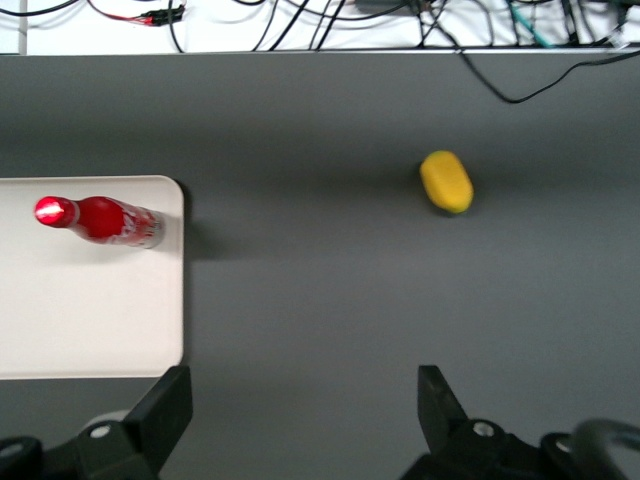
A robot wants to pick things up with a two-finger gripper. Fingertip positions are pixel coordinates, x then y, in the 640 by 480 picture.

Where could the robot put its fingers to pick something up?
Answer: [[414, 200], [470, 168]]

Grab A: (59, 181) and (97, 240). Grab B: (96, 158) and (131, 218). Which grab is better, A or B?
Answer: A

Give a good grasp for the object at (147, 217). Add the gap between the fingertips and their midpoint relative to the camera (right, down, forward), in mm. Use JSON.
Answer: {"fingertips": [[76, 250], [85, 182]], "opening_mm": 67, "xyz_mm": [-237, -24, 372]}

